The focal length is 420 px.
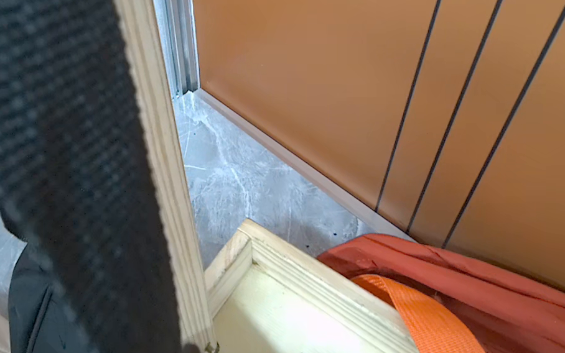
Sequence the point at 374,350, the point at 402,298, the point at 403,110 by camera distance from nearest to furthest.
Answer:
1. the point at 402,298
2. the point at 374,350
3. the point at 403,110

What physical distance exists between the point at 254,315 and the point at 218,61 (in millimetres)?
342

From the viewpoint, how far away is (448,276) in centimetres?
40.8

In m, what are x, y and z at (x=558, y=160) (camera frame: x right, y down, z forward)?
(0.191, -0.015, 0.367)

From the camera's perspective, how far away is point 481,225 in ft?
1.464

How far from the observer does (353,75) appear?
0.445 m

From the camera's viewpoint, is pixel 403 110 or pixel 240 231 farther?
pixel 403 110

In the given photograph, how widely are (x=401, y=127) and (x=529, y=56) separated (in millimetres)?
128

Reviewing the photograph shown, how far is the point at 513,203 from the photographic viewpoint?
41.2cm

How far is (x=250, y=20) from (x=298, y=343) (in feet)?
1.095

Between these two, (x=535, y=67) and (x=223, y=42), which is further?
(x=223, y=42)

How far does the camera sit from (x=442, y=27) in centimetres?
35.9

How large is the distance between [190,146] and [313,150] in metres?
0.160

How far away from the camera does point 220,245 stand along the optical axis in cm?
46.2

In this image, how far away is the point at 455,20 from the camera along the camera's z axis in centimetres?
35.0

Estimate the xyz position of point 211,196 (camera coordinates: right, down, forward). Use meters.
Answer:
(-0.089, 0.021, 0.504)

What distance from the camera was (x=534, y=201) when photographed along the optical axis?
0.399 m

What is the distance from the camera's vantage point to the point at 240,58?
555 millimetres

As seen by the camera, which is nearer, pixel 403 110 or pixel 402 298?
pixel 402 298

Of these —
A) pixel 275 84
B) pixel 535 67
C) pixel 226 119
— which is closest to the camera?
pixel 535 67

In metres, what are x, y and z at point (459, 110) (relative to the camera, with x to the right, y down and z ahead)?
(0.139, -0.054, 0.392)

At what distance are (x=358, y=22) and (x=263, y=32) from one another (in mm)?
131

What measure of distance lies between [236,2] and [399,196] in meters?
0.278
